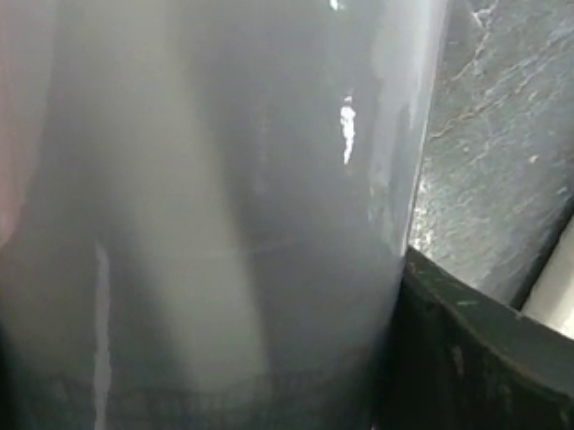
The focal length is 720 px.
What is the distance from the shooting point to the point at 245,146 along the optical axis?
7.6 cm

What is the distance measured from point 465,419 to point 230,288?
3.2 cm

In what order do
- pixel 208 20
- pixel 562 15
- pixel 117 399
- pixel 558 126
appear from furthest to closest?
1. pixel 558 126
2. pixel 562 15
3. pixel 117 399
4. pixel 208 20

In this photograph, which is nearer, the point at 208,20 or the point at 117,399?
the point at 208,20

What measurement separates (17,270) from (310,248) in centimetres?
3.8

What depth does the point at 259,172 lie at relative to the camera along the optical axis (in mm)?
78

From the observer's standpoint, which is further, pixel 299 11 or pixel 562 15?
pixel 562 15

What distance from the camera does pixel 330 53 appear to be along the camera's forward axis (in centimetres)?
7.5

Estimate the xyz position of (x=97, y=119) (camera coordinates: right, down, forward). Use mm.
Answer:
(-20, -10, 73)

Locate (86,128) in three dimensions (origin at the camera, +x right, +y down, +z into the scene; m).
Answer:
(-0.021, -0.009, 0.074)

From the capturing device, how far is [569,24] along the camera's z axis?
0.788 feet

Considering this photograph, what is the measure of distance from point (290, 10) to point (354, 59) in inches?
0.40

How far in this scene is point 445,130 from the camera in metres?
0.240

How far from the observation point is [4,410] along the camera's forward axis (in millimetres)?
118

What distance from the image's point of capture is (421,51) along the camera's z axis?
0.085m

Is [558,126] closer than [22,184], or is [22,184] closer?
[22,184]

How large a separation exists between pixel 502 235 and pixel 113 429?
214 millimetres

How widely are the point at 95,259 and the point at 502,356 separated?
0.152ft

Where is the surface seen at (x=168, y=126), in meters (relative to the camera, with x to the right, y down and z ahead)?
(-0.012, -0.009, 0.073)

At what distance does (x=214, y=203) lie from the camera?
0.079 metres

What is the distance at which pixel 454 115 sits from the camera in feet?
0.781

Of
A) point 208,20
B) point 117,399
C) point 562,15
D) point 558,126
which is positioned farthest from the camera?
point 558,126
